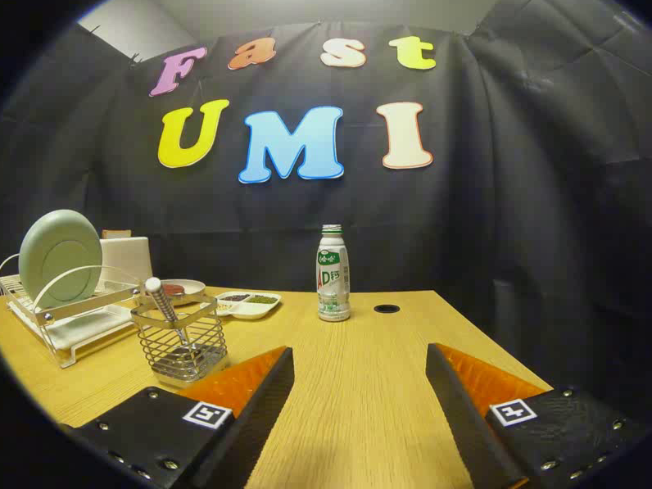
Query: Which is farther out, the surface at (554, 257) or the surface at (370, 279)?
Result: The surface at (370, 279)
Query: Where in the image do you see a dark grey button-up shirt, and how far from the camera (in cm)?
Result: No dark grey button-up shirt visible
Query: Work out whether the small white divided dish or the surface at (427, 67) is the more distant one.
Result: The surface at (427, 67)
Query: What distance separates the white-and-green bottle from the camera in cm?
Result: 48.2 centimetres
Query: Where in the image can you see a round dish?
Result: (188, 287)
